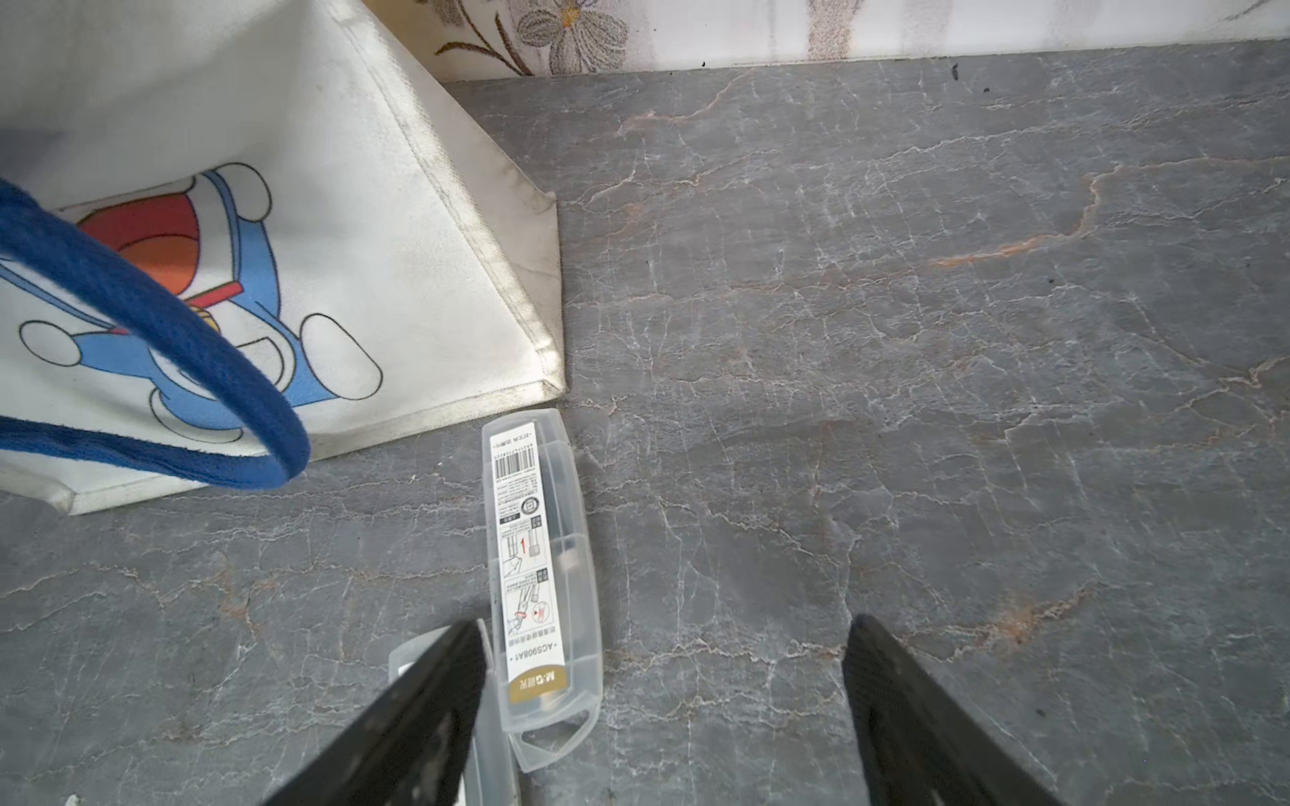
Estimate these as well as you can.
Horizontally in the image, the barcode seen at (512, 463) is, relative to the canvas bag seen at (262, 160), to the right.
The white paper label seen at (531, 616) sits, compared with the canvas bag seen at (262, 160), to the right in the photo.
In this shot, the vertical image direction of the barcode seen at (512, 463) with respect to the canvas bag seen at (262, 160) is down.
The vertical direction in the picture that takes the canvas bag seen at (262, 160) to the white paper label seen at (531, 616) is down.
